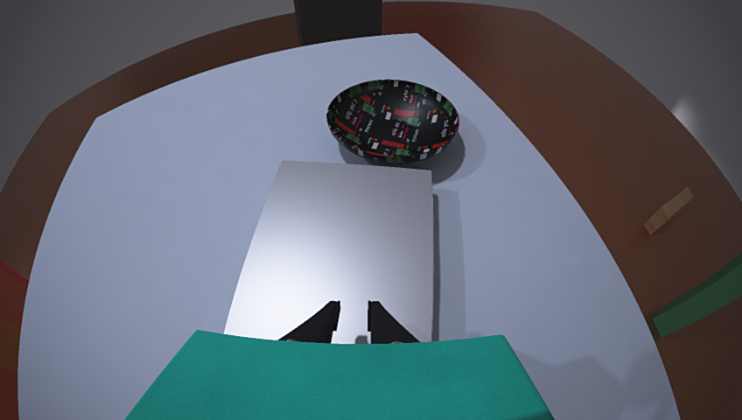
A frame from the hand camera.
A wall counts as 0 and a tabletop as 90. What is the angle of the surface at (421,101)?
about 47°
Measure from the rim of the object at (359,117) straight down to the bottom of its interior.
about 3.3 centimetres
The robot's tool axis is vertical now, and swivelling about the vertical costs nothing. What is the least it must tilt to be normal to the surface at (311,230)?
about 0°
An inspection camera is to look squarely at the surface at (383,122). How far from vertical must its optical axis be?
about 2°
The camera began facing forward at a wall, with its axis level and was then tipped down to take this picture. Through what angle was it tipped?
about 54°
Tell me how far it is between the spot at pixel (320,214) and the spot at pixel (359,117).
about 15.1 centimetres
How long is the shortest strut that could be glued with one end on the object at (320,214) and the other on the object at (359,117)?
about 0.6 centimetres
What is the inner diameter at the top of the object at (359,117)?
about 13.3 centimetres
